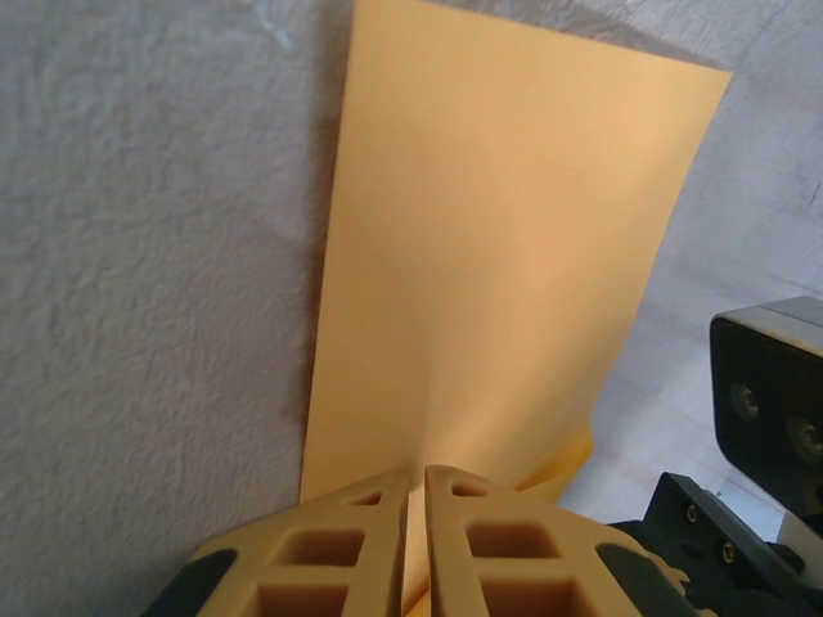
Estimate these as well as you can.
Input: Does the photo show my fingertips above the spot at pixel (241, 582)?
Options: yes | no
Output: yes
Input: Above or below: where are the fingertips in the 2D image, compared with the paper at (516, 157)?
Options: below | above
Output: below
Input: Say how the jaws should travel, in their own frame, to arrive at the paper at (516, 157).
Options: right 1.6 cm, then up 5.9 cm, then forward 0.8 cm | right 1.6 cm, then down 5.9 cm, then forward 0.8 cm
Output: right 1.6 cm, then up 5.9 cm, then forward 0.8 cm
